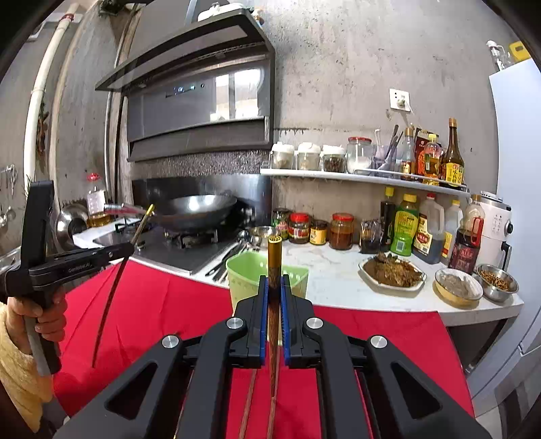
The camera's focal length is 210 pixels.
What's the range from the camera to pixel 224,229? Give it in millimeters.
about 914 millimeters
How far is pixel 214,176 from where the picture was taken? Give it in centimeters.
about 91.1 centimeters
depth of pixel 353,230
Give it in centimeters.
about 75.2 centimeters
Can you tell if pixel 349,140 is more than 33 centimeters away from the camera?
yes
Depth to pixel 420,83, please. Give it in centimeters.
about 52.0 centimeters
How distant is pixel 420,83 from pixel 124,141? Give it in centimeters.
about 165.7 centimeters
